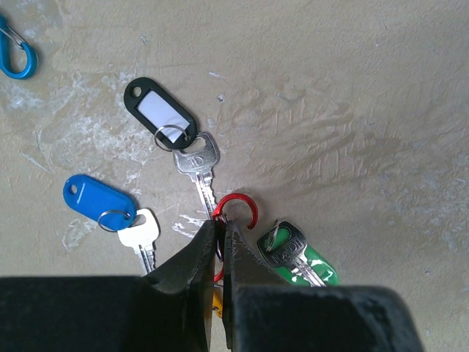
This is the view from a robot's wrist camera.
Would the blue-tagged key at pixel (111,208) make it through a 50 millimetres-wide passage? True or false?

True

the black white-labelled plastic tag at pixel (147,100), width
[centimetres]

The black white-labelled plastic tag at pixel (147,100): about 2.2 centimetres.

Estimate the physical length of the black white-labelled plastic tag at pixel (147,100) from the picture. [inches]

It's about 1.9 inches long.

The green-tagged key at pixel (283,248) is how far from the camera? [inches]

Close to 6.0 inches.

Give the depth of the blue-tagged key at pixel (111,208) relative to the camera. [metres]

Looks like 0.164 metres.

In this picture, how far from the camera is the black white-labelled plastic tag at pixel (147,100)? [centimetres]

Somewhere near 15.6 centimetres.

